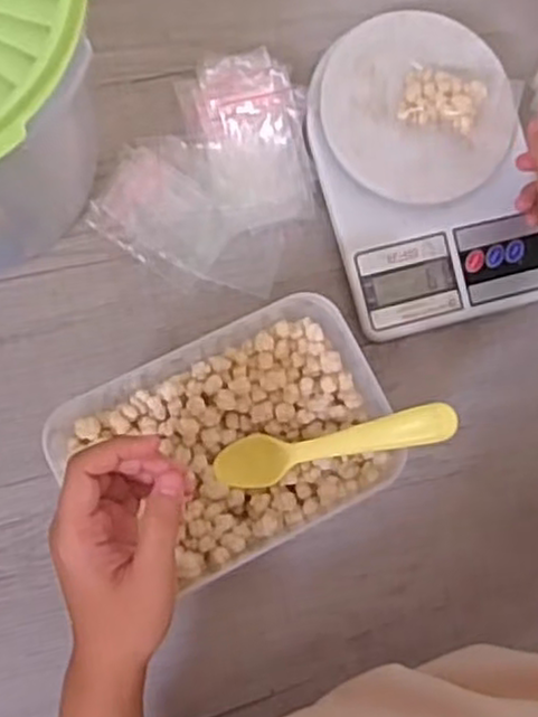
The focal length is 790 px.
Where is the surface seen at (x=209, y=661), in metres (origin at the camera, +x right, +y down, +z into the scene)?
(-0.039, 0.199, 0.502)

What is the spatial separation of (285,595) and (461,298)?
0.787 feet

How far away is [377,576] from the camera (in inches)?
20.69

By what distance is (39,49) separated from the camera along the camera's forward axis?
14.91 inches

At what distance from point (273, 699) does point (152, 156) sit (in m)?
0.377

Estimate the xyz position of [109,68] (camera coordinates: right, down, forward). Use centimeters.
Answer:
(-10.9, -19.8, 57.9)

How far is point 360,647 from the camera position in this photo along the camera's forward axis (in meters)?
0.513

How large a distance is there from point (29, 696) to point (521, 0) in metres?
0.607

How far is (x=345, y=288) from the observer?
0.560 meters

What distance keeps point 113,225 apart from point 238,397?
0.512 ft

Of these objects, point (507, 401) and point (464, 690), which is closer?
point (464, 690)

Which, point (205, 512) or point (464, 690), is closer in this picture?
point (464, 690)

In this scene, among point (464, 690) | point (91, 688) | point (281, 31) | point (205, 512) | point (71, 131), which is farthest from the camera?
point (281, 31)

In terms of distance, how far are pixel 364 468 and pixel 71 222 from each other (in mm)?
261

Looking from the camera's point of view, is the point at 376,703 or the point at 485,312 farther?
the point at 485,312

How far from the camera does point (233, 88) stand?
0.556 metres

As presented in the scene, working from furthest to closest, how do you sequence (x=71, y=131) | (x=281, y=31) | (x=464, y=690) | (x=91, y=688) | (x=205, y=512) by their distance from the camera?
(x=281, y=31)
(x=71, y=131)
(x=205, y=512)
(x=91, y=688)
(x=464, y=690)

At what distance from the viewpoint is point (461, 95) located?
0.539 metres

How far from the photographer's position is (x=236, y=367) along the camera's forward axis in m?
0.499

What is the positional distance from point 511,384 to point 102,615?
1.085 feet

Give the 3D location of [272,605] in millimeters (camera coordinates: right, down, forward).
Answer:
(2, 166, 514)

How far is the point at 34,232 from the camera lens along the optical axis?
21.82 inches

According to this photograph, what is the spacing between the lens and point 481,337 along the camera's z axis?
1.822ft
